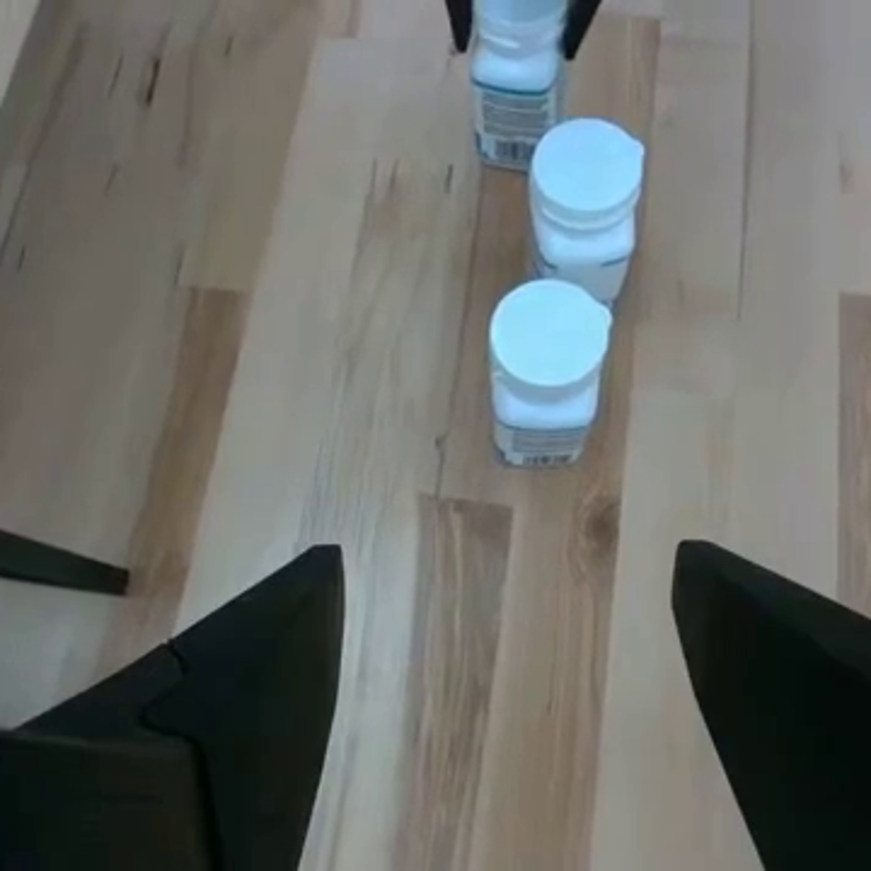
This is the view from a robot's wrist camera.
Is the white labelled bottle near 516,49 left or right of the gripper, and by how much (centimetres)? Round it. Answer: Right by 2 cm
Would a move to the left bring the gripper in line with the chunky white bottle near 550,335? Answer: No
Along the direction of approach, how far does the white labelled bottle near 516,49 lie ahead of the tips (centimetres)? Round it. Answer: 25 cm
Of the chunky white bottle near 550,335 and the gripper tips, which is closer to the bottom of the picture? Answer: The gripper tips
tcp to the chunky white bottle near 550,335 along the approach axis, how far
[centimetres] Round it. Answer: 15 cm
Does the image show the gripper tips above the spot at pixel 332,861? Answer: Yes
